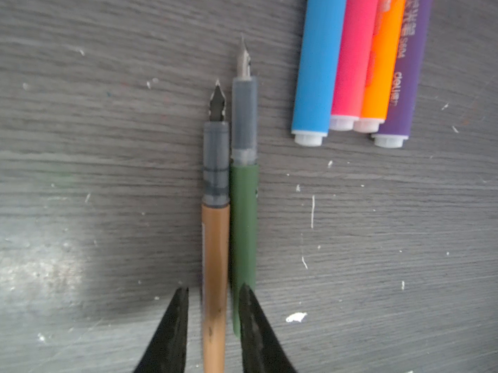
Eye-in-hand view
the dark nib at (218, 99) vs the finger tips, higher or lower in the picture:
Higher
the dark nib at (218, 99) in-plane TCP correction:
Right: 0.2 cm and up: 6.6 cm
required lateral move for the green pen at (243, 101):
Right
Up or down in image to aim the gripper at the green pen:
Up
